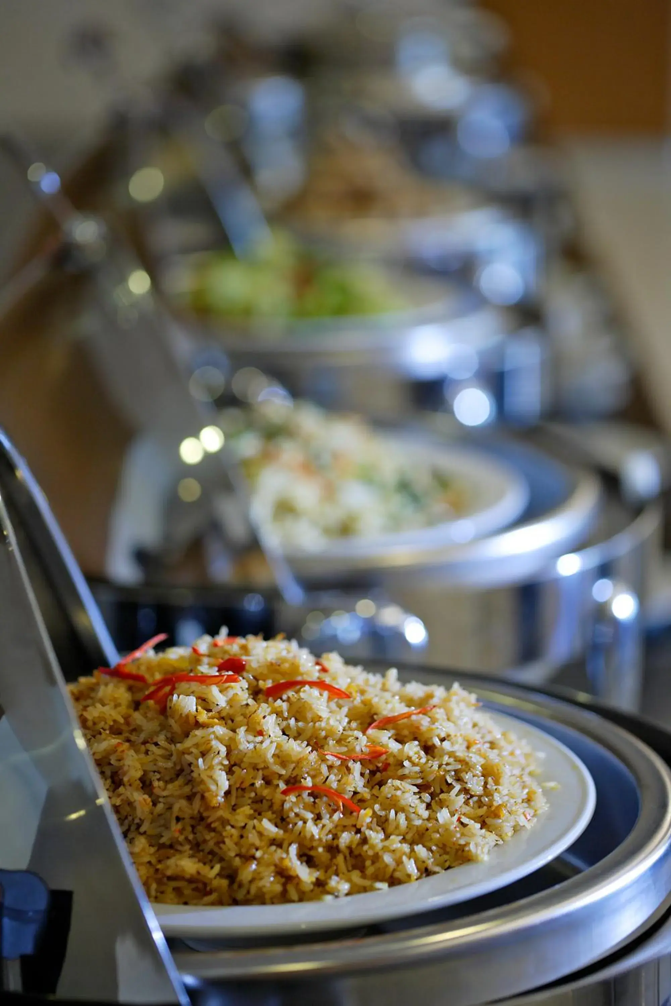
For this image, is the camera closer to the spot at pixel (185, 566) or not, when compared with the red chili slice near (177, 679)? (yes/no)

No.

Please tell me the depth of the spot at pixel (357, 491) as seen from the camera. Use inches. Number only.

62.8

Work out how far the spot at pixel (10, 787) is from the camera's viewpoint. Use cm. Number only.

105.0

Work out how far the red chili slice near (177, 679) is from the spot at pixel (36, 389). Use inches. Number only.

15.9

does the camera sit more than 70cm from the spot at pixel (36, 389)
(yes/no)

Yes.

